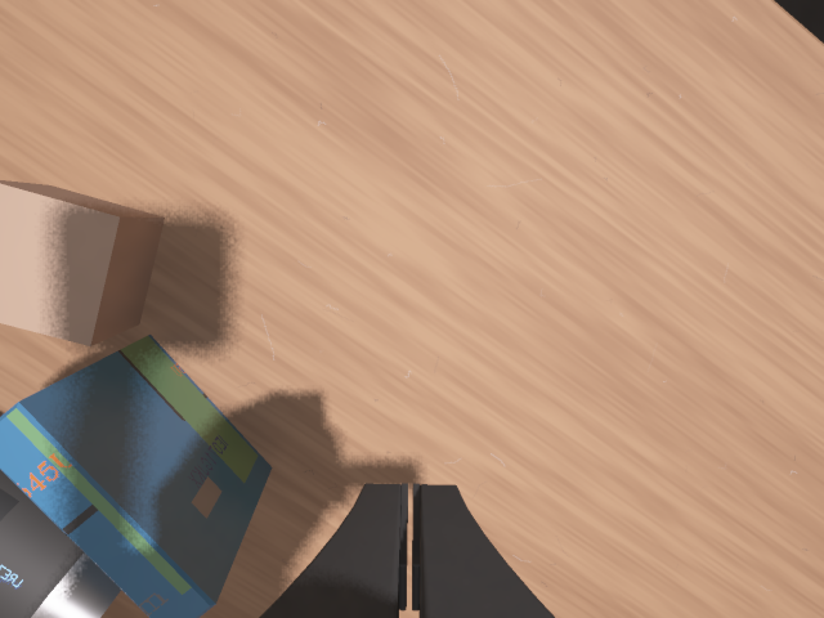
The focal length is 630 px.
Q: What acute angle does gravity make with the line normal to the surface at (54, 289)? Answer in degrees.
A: ~0°
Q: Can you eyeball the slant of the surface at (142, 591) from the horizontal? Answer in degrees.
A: ~0°
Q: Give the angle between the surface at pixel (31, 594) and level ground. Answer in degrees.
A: ~18°
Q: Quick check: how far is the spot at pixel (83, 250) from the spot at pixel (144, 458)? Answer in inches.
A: ~2 in
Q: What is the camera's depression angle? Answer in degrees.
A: ~81°
